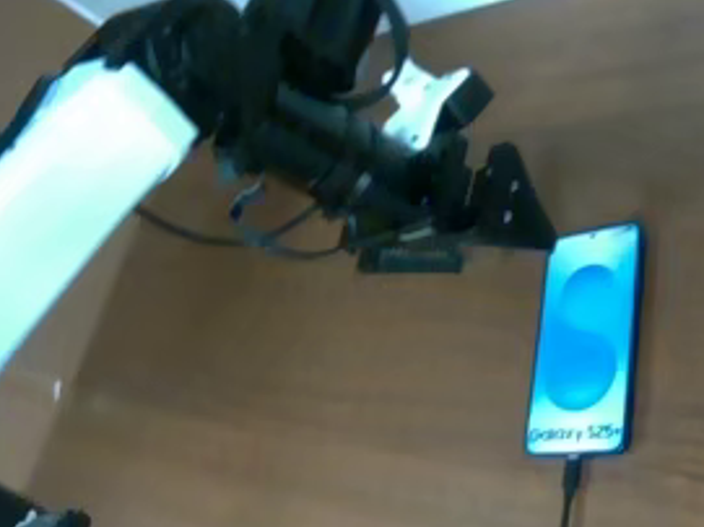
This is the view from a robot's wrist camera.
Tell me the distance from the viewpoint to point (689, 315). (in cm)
approximately 50.0 cm
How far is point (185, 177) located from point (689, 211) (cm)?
approximately 68.0 cm
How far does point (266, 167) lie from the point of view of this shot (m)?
approximately 0.487 m
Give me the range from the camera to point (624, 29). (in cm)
approximately 64.5 cm
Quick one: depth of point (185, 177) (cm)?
approximately 106.5 cm
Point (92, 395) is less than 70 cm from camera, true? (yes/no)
no
